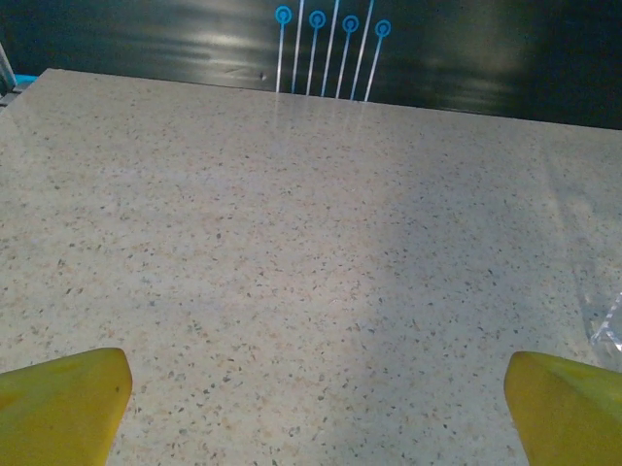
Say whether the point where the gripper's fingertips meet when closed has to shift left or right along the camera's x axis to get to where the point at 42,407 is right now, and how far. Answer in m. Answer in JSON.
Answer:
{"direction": "left", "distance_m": 0.048}

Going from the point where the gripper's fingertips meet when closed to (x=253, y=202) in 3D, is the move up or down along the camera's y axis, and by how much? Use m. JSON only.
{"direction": "up", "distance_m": 0.059}

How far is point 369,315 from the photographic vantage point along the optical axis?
0.828ft

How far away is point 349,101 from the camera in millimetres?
473

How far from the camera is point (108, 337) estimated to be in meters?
0.217

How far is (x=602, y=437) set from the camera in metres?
0.063

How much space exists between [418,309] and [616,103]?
0.460m

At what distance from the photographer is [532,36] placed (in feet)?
1.416

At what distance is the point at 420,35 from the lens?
0.427 metres

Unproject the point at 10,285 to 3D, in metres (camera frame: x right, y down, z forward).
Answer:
(-0.186, 0.033, 0.232)

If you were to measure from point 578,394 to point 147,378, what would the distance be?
0.656 ft

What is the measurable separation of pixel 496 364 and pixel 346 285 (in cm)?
10.7

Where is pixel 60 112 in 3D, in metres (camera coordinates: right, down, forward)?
(-0.249, -0.120, 0.373)

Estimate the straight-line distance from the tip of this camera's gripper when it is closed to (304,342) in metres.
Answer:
0.143

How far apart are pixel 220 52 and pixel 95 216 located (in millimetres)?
253

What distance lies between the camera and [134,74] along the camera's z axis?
44.8 cm

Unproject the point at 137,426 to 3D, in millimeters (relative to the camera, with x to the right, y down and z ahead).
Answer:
(-87, 97, 187)

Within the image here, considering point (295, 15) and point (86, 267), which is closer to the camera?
point (86, 267)

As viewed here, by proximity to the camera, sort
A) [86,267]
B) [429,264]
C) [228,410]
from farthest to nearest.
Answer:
[429,264] > [86,267] > [228,410]

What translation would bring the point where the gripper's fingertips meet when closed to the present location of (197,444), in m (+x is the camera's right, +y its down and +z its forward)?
(-0.057, 0.071, 0.093)

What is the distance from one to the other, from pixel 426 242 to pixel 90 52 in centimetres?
42.4

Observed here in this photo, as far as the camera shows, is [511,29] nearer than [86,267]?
No

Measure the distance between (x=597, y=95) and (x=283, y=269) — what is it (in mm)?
489

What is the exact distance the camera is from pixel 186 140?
0.368 meters

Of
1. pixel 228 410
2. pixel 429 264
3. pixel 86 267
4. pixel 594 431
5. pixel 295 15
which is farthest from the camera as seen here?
pixel 295 15

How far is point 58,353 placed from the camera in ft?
0.676

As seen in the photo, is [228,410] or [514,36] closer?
[228,410]
